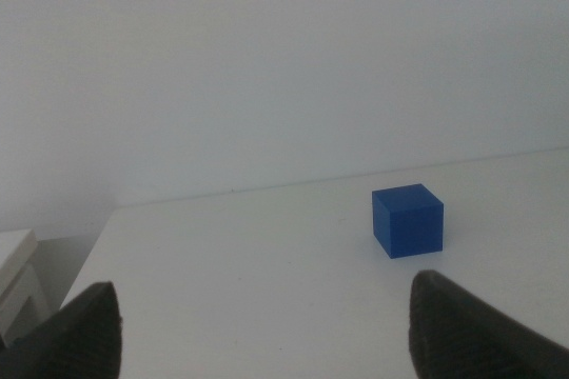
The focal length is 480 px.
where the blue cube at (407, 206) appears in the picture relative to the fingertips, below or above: above
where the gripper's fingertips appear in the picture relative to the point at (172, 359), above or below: above
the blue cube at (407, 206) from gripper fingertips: 33.4 cm
